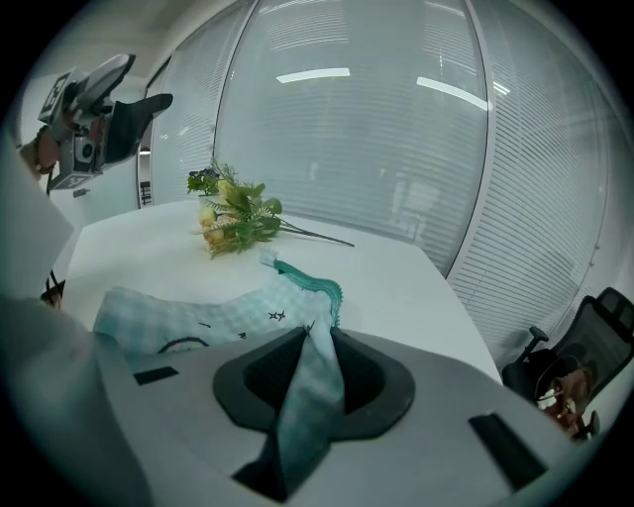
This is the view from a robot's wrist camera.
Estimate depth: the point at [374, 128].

Looks like 359 millimetres.

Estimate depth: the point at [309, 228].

Looks like 412 millimetres.

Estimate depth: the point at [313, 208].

Looks like 521 millimetres.

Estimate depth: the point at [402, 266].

Looks like 276 millimetres.

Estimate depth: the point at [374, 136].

Looks like 369 millimetres.

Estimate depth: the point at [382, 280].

Looks like 222 millimetres.

